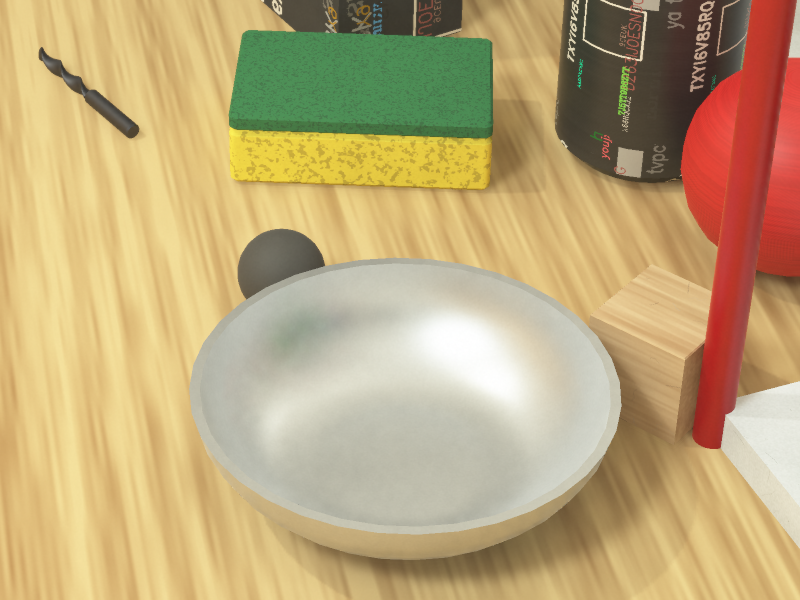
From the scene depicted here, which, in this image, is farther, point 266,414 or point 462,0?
point 462,0

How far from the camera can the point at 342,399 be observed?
661 millimetres

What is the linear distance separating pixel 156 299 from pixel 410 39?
14.6cm

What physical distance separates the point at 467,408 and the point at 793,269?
121mm

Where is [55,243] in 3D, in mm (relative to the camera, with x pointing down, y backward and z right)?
(-19, -727, -114)

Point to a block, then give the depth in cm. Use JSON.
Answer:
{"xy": [656, 349], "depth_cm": 63.9}

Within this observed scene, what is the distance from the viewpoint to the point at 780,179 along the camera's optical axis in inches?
26.77

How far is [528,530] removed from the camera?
0.624 metres

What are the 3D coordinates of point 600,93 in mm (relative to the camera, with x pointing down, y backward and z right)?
(-70, -743, 68)

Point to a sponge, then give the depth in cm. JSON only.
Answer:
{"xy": [362, 110], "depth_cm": 74.5}

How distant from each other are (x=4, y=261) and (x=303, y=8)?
0.564 feet

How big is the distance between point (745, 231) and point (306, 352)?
0.140 m

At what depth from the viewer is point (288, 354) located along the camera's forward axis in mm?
660

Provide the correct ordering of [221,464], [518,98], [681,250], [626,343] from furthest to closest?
[518,98], [681,250], [626,343], [221,464]

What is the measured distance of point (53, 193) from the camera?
750 millimetres

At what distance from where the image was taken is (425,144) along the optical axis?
2.443 feet

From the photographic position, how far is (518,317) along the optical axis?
2.172ft

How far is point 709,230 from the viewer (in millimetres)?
706

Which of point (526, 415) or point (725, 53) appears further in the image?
point (725, 53)
